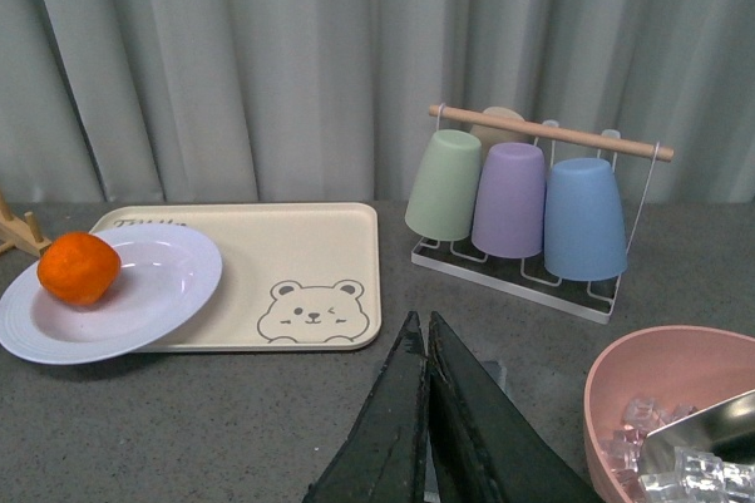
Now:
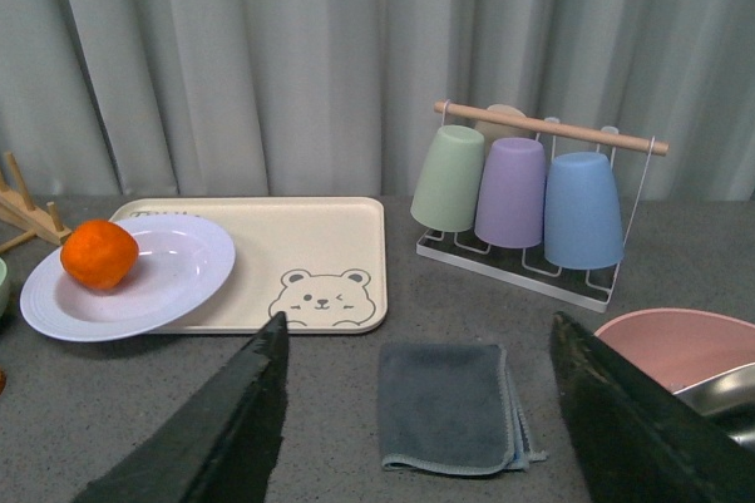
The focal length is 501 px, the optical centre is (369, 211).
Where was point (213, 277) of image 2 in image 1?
[199, 291]
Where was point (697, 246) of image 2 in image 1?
[700, 251]
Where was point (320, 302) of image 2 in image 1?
[311, 316]
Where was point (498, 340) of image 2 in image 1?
[497, 355]
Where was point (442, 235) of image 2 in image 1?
[437, 243]
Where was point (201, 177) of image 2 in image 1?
[187, 182]
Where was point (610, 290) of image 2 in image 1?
[612, 300]
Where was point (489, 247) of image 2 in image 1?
[487, 256]
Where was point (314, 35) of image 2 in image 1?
[302, 36]
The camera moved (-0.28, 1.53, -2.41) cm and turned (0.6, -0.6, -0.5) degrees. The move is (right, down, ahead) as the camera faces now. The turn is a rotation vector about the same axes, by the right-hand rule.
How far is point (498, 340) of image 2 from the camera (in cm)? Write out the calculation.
Match in image 1: (497, 355)
Lens distortion: small
Corrected for the turn = (497, 355) rotated by (-0.6, 0.6, 0.5) degrees = (502, 362)
Parallax in y = 362 - 340 = 22 px
Pixels from centre = 362 - 211 = 151 px
Depth = (focal length × move down - pixels from centre × move ahead) / parallax = (501 × 1.53 - 151 × (-2.41)) / 22 = (766.53 - (-363.91)) / 22 = 1130.44 / 22 = 51.4 cm
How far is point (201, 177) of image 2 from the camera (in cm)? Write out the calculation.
Match in image 1: (187, 182)
Lens distortion: small
Corrected for the turn = (187, 182) rotated by (-0.6, 0.6, 0.5) degrees = (193, 186)
Parallax in y = 186 - 177 = 9 px, too small to triangulate
Estimated depth ≈ 77.2 cm
